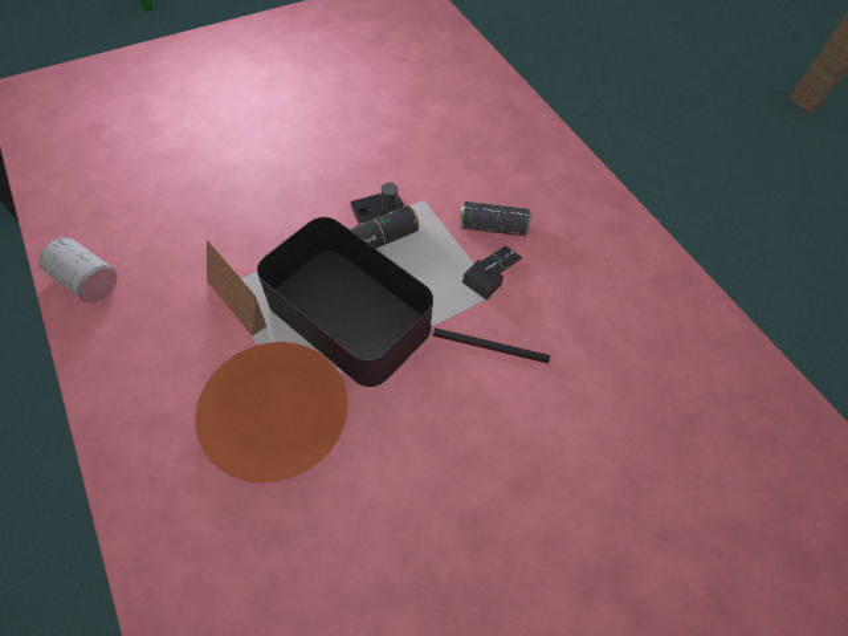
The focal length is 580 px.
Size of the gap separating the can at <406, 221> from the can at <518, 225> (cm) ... 8
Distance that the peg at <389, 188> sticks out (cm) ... 5
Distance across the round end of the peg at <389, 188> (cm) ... 3
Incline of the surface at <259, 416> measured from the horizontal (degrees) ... 0
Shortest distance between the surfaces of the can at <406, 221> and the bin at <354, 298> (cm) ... 1
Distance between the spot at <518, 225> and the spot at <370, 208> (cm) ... 29
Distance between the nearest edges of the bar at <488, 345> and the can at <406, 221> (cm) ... 20
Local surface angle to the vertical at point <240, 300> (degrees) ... 17
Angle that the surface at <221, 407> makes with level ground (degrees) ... 22
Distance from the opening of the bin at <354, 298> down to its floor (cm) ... 10
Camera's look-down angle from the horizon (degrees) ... 59
